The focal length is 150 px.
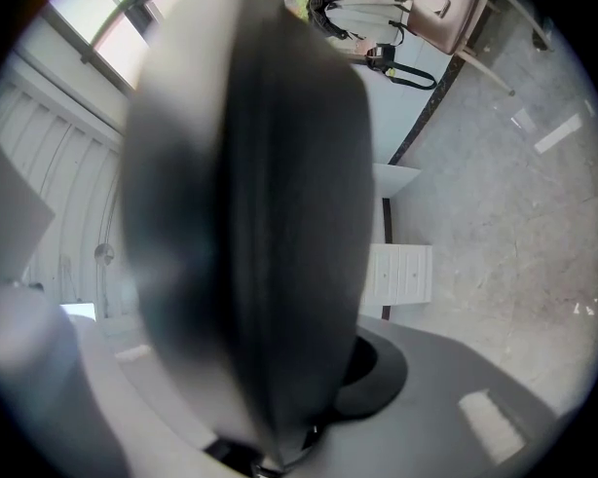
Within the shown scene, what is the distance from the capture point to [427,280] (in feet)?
2.629

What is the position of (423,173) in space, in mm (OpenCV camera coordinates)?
(979, -507, 898)

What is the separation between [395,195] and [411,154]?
0.438 meters

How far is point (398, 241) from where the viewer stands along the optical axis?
4.174 feet

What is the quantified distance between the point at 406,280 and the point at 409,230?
1.718ft

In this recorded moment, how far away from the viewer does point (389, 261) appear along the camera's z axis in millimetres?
842

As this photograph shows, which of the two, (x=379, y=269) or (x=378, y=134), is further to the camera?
(x=378, y=134)

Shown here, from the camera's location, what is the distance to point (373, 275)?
33.21 inches

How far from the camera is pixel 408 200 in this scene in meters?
1.122

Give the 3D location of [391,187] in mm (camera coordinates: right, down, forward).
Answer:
(877, -487, 1226)

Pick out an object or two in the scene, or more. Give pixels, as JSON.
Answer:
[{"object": "keyboard", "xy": [267, 230]}]

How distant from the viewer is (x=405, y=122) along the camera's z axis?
820mm

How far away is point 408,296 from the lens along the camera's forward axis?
2.646 feet

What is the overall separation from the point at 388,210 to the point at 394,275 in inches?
35.02

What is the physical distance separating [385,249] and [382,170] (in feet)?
2.031

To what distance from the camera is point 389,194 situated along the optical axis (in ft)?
4.468
